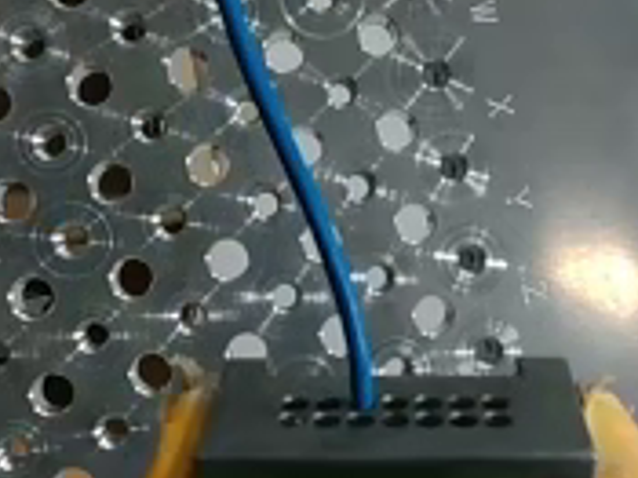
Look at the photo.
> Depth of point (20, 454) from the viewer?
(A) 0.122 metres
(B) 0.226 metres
(B) 0.226 metres
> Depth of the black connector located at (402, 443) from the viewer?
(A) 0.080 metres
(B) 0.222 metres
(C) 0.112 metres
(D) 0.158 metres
(C) 0.112 metres
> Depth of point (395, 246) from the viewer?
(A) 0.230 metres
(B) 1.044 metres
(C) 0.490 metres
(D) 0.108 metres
(A) 0.230 metres
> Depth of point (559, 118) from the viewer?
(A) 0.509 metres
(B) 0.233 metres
(B) 0.233 metres
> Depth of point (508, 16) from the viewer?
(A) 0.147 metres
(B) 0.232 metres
(B) 0.232 metres
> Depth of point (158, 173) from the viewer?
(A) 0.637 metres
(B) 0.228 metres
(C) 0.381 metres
(B) 0.228 metres
